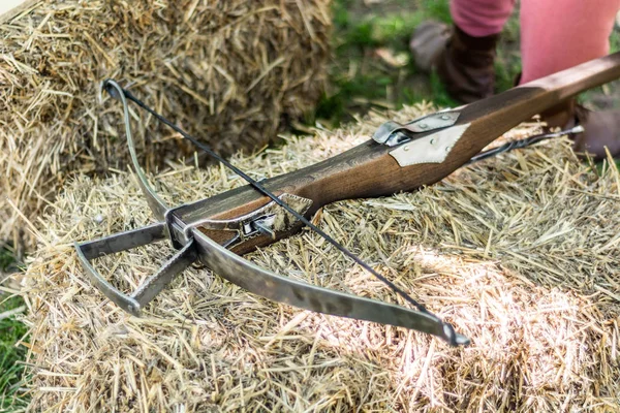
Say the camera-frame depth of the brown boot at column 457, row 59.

1880 millimetres

